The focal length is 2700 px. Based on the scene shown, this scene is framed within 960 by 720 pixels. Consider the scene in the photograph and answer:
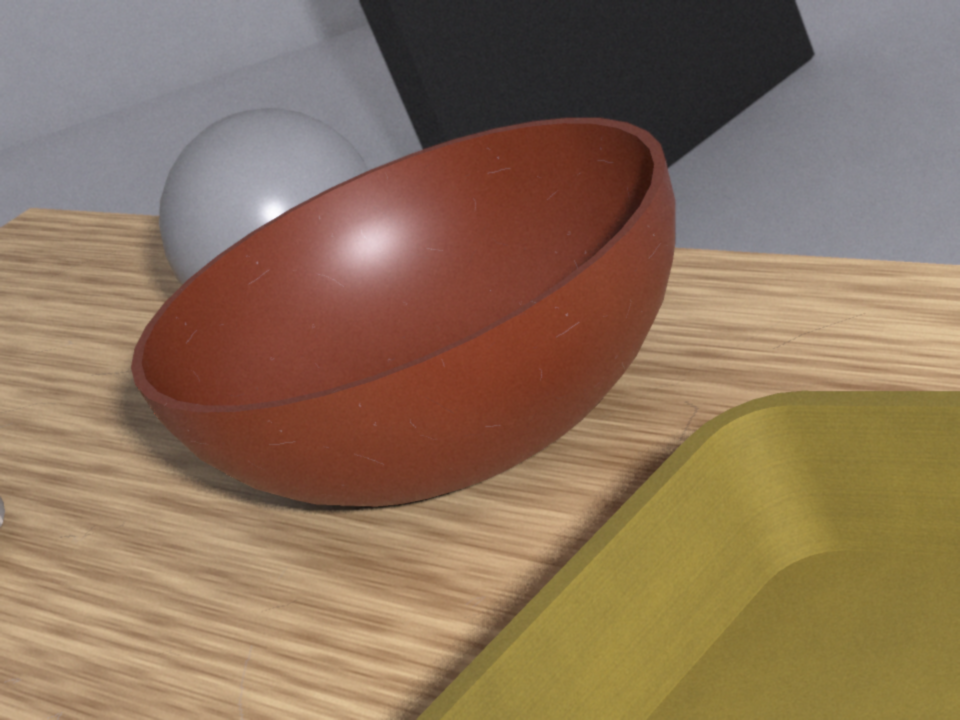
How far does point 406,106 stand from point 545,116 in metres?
0.14

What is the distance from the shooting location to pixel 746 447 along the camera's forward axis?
569 mm

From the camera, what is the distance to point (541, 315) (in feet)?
2.06

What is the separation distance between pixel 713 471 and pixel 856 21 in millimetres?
2281

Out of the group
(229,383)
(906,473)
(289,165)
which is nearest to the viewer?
(906,473)

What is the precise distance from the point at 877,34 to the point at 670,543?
7.343ft

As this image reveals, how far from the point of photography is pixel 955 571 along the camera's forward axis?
552 mm

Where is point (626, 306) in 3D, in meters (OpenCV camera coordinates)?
(0.035, -0.013, 0.648)

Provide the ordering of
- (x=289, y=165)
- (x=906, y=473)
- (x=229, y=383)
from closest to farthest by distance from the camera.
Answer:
(x=906, y=473), (x=229, y=383), (x=289, y=165)

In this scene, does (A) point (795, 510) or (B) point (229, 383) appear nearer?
(A) point (795, 510)

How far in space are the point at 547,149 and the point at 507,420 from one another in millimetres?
122

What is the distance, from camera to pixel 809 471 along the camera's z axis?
0.57 metres

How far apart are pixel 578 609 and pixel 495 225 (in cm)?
23.5

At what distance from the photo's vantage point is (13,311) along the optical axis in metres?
0.94

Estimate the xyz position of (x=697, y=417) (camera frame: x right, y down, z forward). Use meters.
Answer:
(0.054, 0.014, 0.666)

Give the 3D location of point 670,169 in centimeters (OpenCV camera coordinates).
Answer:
(18.5, -18.5, 262.3)

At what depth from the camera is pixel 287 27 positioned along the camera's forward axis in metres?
3.50

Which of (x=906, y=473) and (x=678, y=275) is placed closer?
(x=906, y=473)

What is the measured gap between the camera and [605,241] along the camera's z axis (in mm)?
727

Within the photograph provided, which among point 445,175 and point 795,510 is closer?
point 795,510

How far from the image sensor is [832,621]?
0.55 m

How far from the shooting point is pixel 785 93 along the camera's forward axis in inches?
105.69

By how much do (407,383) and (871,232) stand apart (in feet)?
5.67
